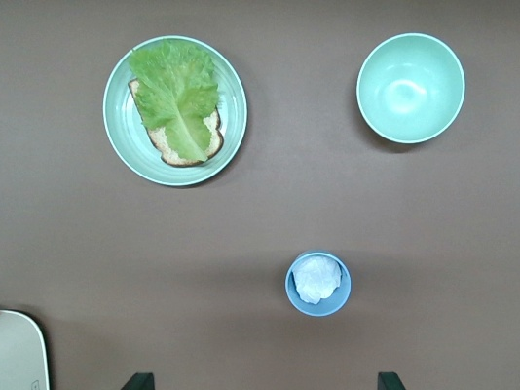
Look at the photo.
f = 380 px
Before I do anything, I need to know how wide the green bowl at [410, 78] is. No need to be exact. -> 0.14m
